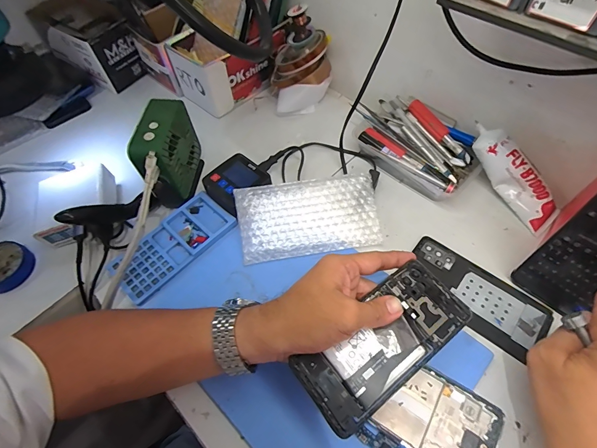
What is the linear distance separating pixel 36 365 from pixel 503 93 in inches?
21.87

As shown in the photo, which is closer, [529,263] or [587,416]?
[587,416]

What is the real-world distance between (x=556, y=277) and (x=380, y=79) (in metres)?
0.344

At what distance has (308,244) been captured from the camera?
395 millimetres

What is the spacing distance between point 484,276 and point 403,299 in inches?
6.00

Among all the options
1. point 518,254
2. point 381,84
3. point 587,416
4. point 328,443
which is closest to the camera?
point 587,416

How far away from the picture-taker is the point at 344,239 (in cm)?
39.6

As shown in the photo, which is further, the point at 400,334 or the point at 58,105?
the point at 58,105

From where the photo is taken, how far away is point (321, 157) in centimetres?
47.5

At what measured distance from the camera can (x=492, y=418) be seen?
0.298m

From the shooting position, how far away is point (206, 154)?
1.648 feet

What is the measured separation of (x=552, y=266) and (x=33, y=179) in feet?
2.253

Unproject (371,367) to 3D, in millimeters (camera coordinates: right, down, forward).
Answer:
(61, 120, 276)

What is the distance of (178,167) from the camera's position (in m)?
0.407

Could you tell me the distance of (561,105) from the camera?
0.356m

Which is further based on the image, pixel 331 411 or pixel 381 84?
pixel 381 84

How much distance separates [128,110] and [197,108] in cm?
14.9

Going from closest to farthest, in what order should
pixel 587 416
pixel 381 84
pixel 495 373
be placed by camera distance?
pixel 587 416 < pixel 495 373 < pixel 381 84

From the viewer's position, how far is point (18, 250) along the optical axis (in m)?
0.419

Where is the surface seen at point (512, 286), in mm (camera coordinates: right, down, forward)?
(243, 70, 376)

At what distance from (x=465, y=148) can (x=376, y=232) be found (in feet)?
0.558

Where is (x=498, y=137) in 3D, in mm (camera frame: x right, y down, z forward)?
(238, -103, 393)

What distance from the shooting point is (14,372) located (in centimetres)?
27.1
